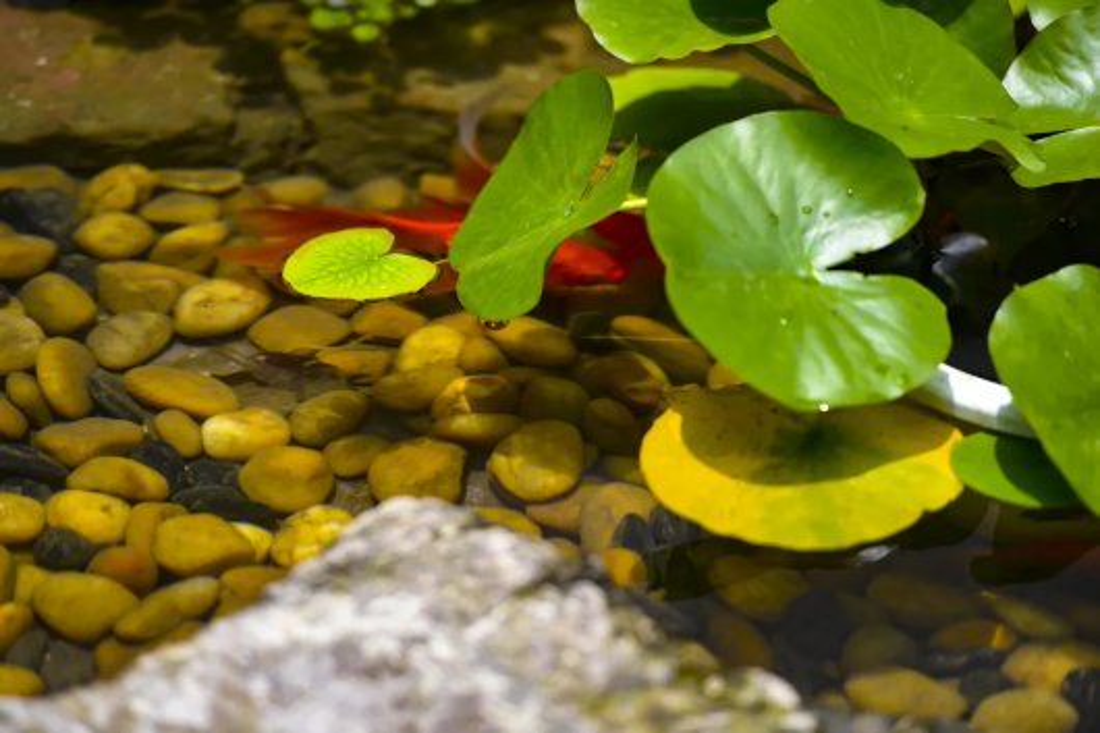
At its longest, the pebble located at (905, 694) measures roughly 0.04 metres.
Edge to edge, the dark green leaf located at (783, 252) spans 0.10 metres.
In this image, the depth of the dark green leaf located at (783, 252) is roughly 0.83 metres.
Straight-line distance, the dark green leaf located at (783, 252) to the yellow pebble located at (90, 516): 0.27 metres.
